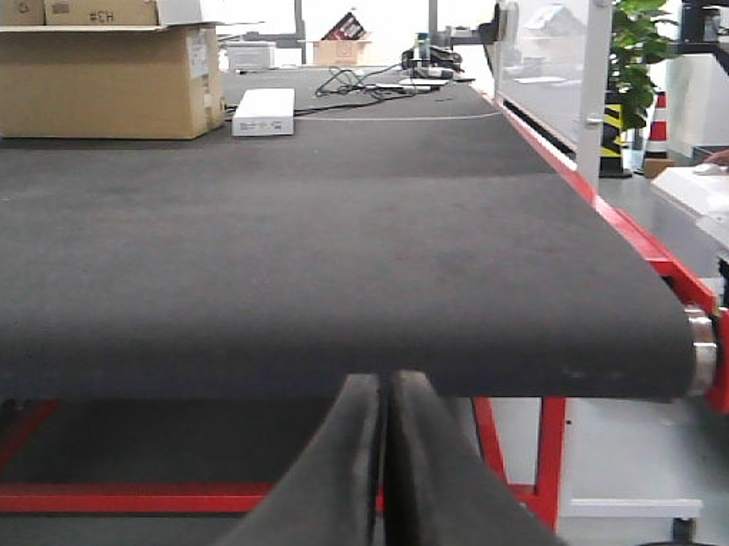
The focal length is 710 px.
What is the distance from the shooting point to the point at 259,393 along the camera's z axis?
0.647 meters

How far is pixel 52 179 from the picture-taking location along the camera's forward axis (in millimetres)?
1257

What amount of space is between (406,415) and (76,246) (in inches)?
34.57

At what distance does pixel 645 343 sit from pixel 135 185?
34.40 inches

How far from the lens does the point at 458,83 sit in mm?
2797

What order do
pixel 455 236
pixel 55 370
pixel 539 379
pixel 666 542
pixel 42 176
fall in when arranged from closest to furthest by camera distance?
pixel 539 379, pixel 55 370, pixel 455 236, pixel 42 176, pixel 666 542

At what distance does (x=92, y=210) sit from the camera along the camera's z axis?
1.043 metres

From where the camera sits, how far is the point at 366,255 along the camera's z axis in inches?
31.47

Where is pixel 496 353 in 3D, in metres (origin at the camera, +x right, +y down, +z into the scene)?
(0.118, 0.072, 0.631)

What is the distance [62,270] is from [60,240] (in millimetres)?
116

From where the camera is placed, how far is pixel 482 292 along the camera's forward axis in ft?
2.302

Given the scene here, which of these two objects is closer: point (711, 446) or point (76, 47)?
point (76, 47)

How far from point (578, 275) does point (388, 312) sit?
0.205m

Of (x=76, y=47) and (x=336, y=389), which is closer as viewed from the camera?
(x=336, y=389)

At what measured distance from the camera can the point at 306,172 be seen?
127.4 centimetres

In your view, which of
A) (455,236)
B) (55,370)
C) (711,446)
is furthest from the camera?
(711,446)

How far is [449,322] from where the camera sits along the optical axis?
657 mm

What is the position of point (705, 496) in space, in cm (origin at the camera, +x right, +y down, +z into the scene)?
(75.5, 49.6, 157.5)

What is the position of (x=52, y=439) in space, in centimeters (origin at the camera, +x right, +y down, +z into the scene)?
(-78.2, 41.7, 183.1)

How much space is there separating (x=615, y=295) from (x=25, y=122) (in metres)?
1.451

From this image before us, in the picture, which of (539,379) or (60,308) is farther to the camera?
(60,308)

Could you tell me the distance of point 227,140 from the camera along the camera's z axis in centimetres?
160.5

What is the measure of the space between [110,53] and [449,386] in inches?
50.02
